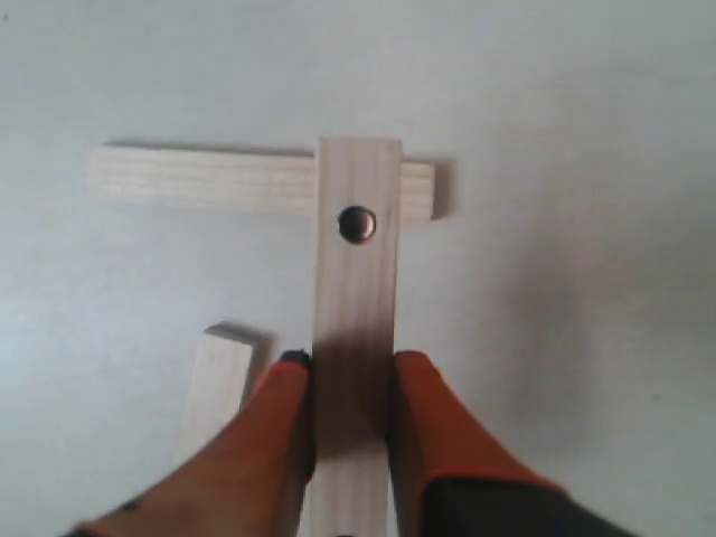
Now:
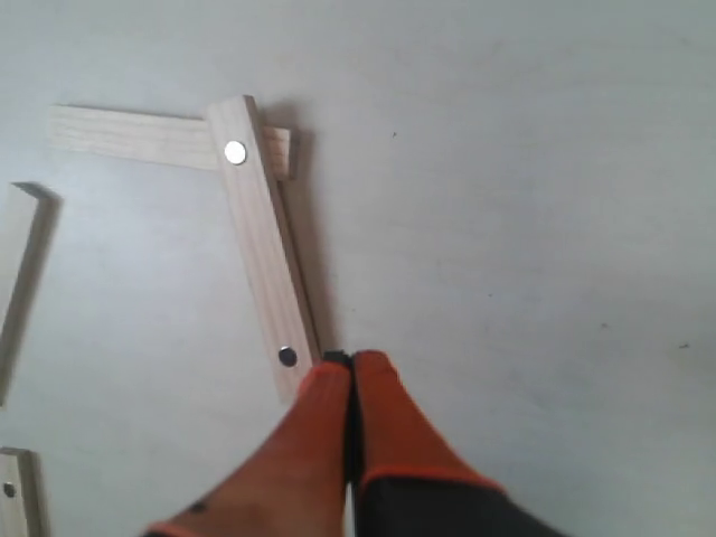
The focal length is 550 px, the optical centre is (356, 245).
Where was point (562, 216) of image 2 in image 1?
out of view
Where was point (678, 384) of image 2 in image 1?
out of view
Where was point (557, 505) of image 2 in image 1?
out of view
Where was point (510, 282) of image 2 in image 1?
out of view
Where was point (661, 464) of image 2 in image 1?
out of view
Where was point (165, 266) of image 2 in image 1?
hidden
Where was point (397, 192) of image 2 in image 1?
out of view
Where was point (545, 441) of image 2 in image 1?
out of view
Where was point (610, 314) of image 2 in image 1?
out of view
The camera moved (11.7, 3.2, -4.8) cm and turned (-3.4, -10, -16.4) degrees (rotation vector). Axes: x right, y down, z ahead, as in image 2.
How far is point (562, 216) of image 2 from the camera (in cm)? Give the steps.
In image 1: out of view, so can't triangulate
Estimated depth ≈ 16.7 cm
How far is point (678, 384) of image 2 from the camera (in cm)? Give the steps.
In image 1: out of view, so can't triangulate
Estimated depth ≈ 16.1 cm
